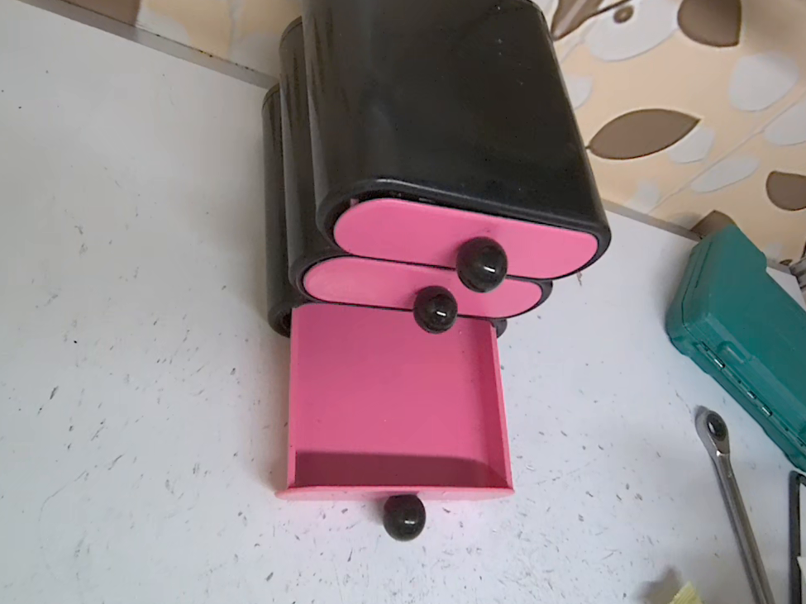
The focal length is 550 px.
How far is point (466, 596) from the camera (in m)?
0.40
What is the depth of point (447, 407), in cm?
44.5
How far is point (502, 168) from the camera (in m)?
0.33
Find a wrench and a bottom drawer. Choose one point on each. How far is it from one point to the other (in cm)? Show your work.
Wrench: pixel (711, 425), depth ≈ 58.5 cm
Bottom drawer: pixel (397, 395), depth ≈ 43.2 cm
Difference across the image ≈ 33.3 cm
Depth difference = 58.5 - 43.2 = 15.3 cm
Distance = √(difference across the image² + depth difference²) = √(33.3² + 15.3²) = 36.6 cm
